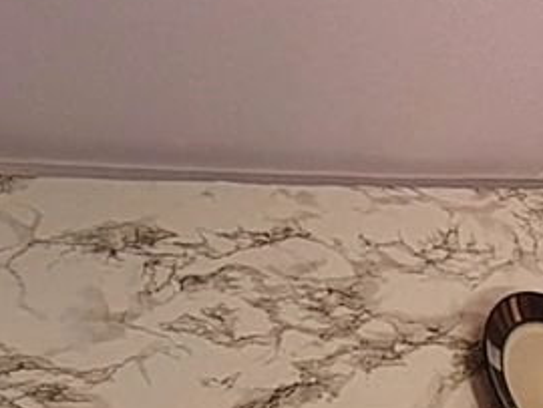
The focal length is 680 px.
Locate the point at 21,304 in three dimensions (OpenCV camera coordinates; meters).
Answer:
(-0.188, 0.079, 0.489)

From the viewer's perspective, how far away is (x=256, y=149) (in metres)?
0.691

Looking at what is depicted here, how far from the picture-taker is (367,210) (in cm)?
73.7

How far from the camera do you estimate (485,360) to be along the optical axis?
2.026 ft

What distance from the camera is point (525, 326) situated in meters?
0.690

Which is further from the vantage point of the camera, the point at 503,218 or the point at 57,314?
the point at 503,218

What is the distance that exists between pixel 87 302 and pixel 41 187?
12.1 centimetres

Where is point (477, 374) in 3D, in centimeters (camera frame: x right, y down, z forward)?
(20.2, 16.8, 63.3)

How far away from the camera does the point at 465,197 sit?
0.835 meters

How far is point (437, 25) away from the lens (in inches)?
25.30

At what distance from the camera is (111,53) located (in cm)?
53.9

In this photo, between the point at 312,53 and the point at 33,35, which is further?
the point at 312,53

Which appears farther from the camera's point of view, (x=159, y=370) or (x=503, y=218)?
(x=503, y=218)

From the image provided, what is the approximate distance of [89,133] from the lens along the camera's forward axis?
1.962 feet

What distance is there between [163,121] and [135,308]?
18.1 cm

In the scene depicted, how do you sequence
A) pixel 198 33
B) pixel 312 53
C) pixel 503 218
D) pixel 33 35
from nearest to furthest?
1. pixel 33 35
2. pixel 198 33
3. pixel 312 53
4. pixel 503 218

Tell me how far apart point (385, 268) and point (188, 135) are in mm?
239

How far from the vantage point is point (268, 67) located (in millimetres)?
612

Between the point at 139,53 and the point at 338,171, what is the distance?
0.988ft

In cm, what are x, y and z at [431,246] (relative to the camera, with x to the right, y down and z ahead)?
(17.7, 4.8, 74.0)

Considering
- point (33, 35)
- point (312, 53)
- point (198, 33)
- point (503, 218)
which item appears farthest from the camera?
point (503, 218)

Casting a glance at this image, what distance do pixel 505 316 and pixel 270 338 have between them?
0.868ft

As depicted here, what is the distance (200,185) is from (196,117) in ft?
0.227
